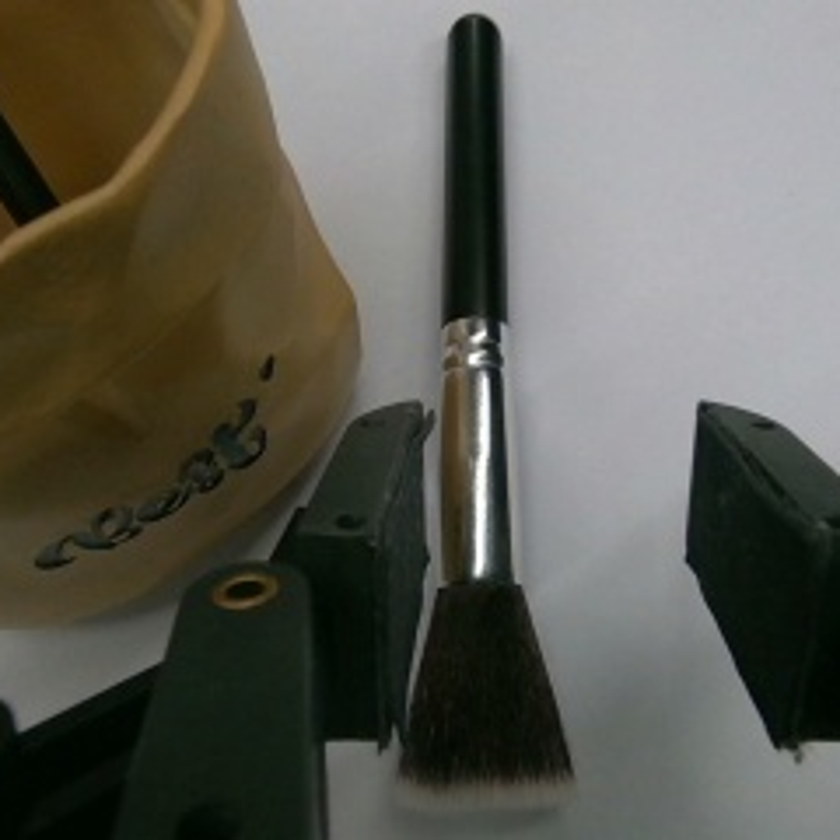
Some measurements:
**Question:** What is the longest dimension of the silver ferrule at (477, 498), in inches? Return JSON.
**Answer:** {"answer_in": 1.8}

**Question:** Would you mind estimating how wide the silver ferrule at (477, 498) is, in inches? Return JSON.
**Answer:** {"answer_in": 0.4}

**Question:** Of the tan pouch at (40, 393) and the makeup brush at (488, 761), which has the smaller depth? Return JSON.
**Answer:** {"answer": "tan pouch"}

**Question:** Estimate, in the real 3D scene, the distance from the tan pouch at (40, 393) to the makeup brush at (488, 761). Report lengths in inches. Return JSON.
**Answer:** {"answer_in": 2.9}

